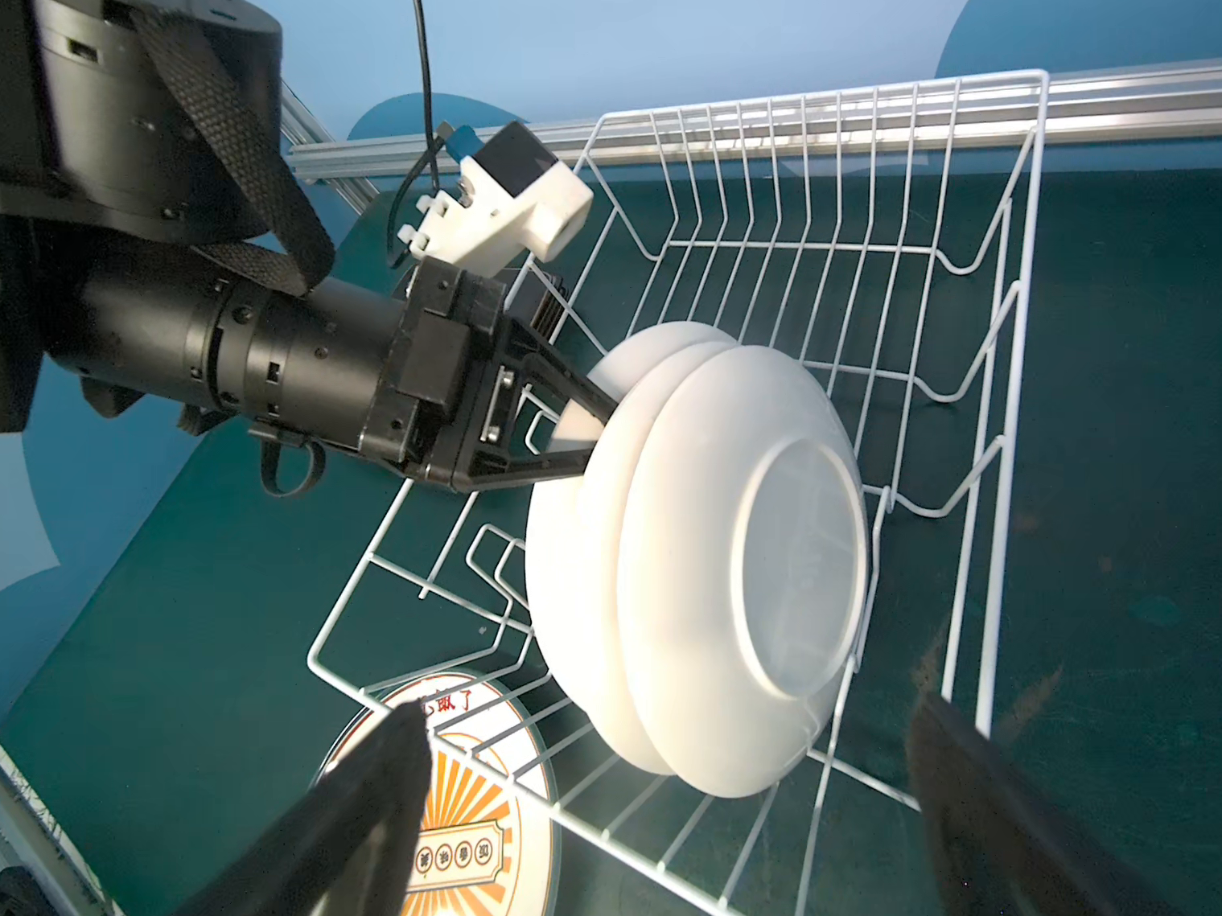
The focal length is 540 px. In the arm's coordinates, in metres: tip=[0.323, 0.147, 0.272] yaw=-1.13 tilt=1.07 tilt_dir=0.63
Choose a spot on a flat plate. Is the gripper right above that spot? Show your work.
Flat plate: at (465, 808)
Spot straight below the gripper: (801, 783)
Error right in the image: about -0.214 m
Error up in the image: about -0.014 m
Image right, in the arm's axes = (cos(yaw), sin(yaw)) = (cos(-1.13), sin(-1.13)) = (0.427, -0.904)
Image up, in the arm's axes = (-sin(yaw), cos(yaw)) = (0.904, 0.427)
Move = error right * image right + error up * image up = -0.214 * (0.427, -0.904) + (-0.014) * (0.904, 0.427) = (-0.104, 0.187) m
New position = tip + move = (0.323, 0.147) + (-0.104, 0.187) = (0.219, 0.334) m
Length of the move = sqrt((-0.104)^2 + 0.187^2) = 0.214 m
Lined up (within 0.02 m)? 0.214 >= 0.02, so no
